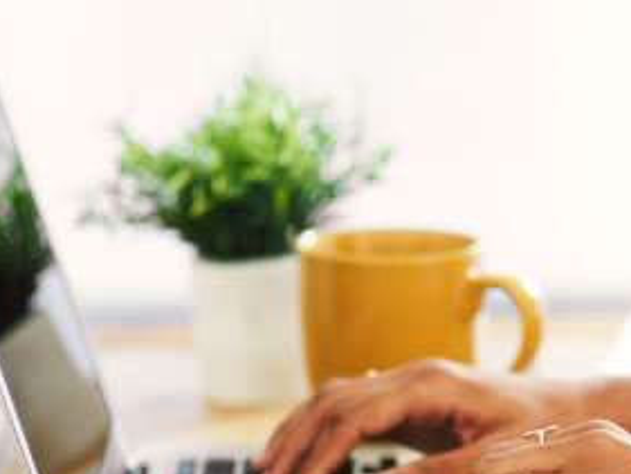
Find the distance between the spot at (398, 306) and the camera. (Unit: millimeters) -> 1197
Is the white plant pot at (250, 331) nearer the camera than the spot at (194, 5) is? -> Yes
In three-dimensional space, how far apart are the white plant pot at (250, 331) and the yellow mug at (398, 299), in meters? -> 0.112
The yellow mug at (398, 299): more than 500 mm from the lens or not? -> Yes
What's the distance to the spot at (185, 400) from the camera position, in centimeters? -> 130.7
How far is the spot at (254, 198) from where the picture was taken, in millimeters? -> 1247
